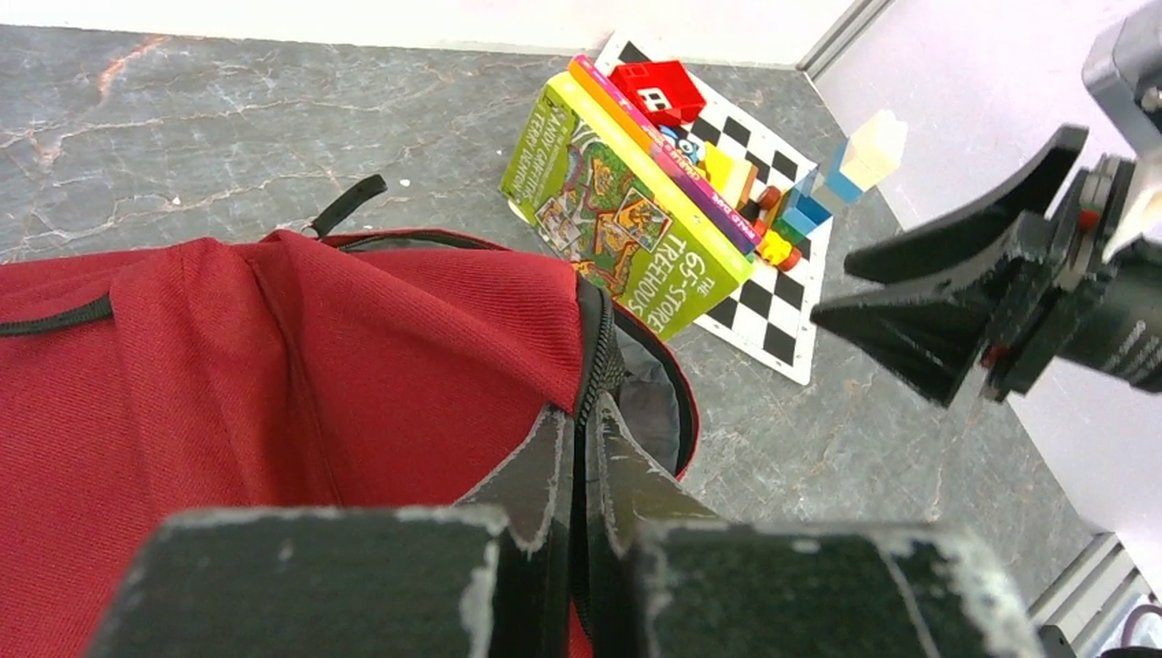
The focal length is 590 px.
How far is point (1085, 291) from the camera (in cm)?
21.4
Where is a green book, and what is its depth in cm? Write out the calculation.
Pixel: (587, 188)
Endpoints: (526, 126), (706, 310)
Size in the image = sqrt((706 - 526)^2 + (310 - 126)^2) = 257 px
Real size ≈ 19.5 cm
Depth = focal length * real size / size in the image = 590 * 19.5 / 257 = 44.8 cm
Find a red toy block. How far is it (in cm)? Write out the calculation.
Pixel: (655, 82)
Endpoints: (637, 63), (693, 120)
Size in the image = sqrt((693 - 637)^2 + (120 - 63)^2) = 80 px
Real size ≈ 8.9 cm
Depth = focal length * real size / size in the image = 590 * 8.9 / 80 = 65.6 cm
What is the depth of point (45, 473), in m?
0.242
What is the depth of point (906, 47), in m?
0.775
